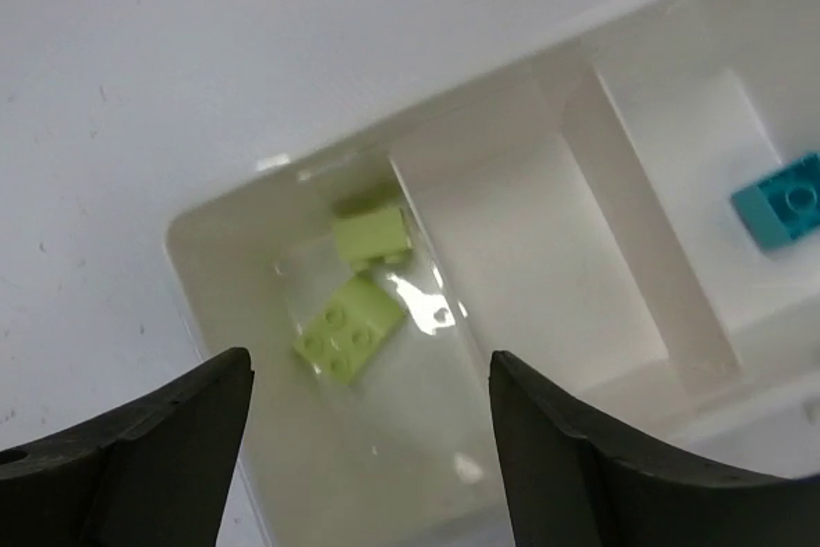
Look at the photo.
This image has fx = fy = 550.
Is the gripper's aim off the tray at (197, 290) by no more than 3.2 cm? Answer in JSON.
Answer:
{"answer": false}
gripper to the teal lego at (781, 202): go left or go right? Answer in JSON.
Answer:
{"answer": "right"}
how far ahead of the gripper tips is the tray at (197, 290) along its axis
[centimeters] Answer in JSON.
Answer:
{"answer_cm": 4.7}
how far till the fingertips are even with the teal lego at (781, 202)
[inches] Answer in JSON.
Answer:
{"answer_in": 4.1}
